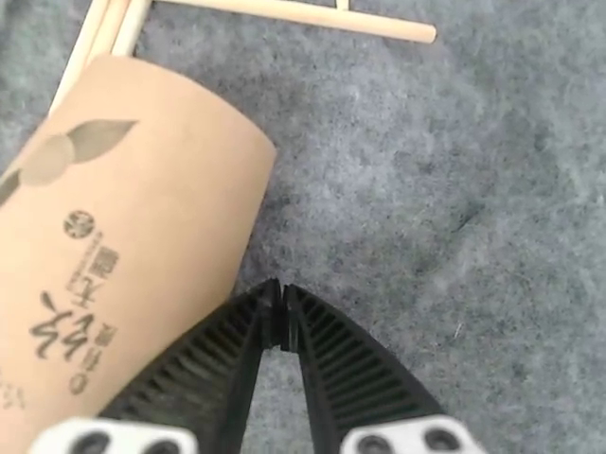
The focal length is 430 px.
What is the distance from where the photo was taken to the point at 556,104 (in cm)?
15.3

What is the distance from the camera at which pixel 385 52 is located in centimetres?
14.9

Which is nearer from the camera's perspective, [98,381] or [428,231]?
[98,381]

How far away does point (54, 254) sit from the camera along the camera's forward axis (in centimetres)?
8.9

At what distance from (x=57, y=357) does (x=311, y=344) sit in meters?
0.054

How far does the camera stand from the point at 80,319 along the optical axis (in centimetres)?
9.0

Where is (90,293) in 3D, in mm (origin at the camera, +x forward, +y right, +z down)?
(91, -47, 14)

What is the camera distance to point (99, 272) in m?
0.091

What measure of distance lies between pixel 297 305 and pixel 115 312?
0.047 meters

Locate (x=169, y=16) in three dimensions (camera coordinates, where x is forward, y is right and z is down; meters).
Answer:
(0.143, -0.048, -0.071)

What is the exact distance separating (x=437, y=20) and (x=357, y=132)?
49mm

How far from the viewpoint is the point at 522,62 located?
152 millimetres

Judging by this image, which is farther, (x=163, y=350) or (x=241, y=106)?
(x=241, y=106)

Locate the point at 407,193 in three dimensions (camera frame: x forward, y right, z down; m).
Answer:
(0.150, 0.033, -0.012)

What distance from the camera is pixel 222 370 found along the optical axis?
0.090 m

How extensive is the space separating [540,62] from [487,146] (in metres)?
0.036

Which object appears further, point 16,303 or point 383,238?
point 383,238

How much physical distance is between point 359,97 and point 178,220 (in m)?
0.081

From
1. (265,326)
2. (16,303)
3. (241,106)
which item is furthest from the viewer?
(241,106)

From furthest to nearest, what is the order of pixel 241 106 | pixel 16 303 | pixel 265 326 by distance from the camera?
pixel 241 106
pixel 265 326
pixel 16 303

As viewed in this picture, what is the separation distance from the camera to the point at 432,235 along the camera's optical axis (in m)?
0.150

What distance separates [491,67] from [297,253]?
3.73 inches

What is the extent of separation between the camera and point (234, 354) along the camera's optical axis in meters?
0.097
